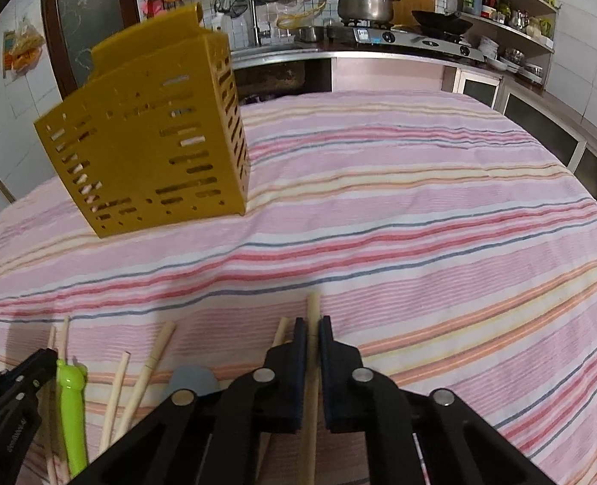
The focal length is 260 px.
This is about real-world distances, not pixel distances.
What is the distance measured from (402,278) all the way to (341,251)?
0.040 metres

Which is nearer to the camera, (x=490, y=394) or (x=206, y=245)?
(x=490, y=394)

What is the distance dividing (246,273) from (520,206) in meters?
0.229

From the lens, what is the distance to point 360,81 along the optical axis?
0.868m

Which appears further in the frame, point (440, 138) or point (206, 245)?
point (440, 138)

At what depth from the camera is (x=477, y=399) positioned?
0.091 meters

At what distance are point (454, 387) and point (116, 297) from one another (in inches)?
8.36

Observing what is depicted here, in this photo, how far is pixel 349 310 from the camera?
5.23 inches

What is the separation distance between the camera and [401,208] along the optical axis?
0.178 m

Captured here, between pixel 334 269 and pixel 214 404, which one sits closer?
pixel 214 404

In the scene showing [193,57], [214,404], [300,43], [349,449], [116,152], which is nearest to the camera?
[214,404]

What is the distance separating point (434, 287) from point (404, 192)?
0.084 metres

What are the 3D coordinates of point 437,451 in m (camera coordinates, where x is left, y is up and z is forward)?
(-0.034, -0.052, 0.043)

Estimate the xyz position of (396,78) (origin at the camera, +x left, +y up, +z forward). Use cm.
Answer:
(-39.2, 68.7, 88.3)

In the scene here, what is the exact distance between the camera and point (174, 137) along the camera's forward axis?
14.5 cm

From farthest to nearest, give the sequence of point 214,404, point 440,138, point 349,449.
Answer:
1. point 440,138
2. point 349,449
3. point 214,404

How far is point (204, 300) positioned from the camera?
142 millimetres

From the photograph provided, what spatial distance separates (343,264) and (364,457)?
0.346ft

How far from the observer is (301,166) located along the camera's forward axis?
221 mm

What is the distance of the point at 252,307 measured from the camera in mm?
138

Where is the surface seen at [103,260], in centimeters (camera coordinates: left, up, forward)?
(16.2, -1.2, 17.4)

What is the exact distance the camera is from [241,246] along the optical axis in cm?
16.3

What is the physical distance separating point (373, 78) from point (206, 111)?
3.245 feet
